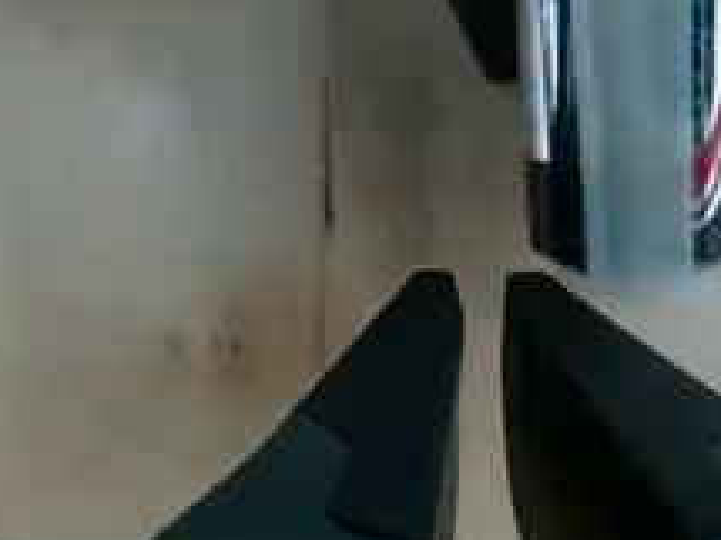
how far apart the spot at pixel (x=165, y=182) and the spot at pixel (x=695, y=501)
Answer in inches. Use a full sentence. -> The distance separating the spot at pixel (x=165, y=182) and the spot at pixel (x=695, y=501) is roughly 3.1in.
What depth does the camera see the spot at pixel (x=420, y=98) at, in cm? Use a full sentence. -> The spot at pixel (x=420, y=98) has a depth from the camera of 12.6cm.
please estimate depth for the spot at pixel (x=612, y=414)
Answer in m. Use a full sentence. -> The spot at pixel (x=612, y=414) appears at a camera distance of 0.075m.
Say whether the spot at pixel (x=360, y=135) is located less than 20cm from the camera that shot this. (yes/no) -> yes
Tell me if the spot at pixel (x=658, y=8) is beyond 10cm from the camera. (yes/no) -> no
